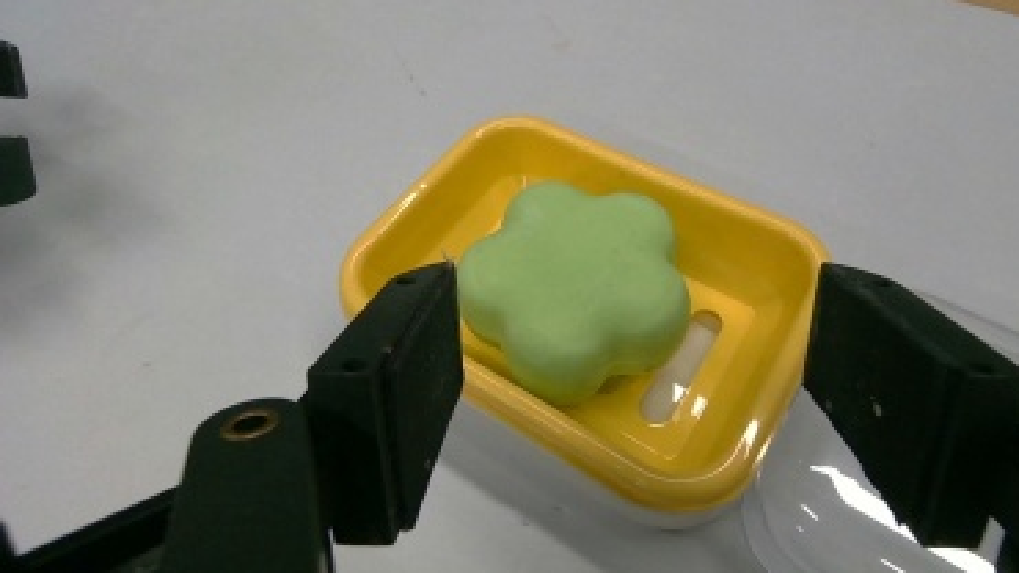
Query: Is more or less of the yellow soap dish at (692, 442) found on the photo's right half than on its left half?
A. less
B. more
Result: B
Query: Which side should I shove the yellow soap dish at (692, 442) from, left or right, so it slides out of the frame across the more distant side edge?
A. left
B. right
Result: B
